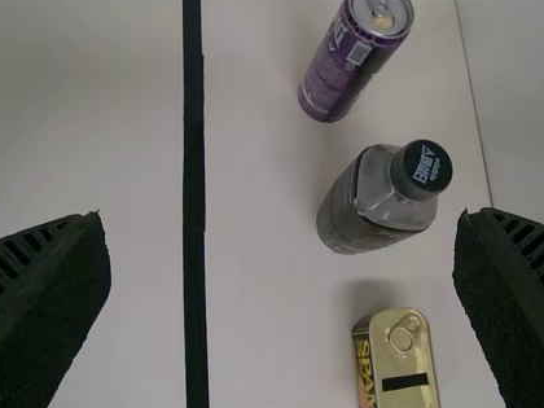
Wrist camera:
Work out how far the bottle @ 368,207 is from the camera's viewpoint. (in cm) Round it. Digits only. 36
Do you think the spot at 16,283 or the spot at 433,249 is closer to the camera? spot at 16,283
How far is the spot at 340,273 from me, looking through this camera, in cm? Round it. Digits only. 47
